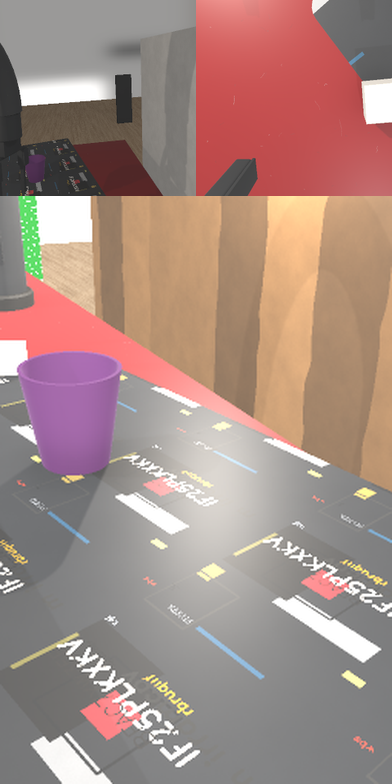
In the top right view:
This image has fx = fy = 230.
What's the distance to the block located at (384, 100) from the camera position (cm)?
Approx. 16.4 cm.
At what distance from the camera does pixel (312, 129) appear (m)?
Approx. 0.211 m.
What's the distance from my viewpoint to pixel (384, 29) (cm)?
Approx. 18.3 cm.
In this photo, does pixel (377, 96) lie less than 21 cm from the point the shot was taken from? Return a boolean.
True
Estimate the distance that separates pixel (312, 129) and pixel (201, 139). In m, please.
Approx. 0.108 m.
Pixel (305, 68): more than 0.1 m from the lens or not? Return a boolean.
True
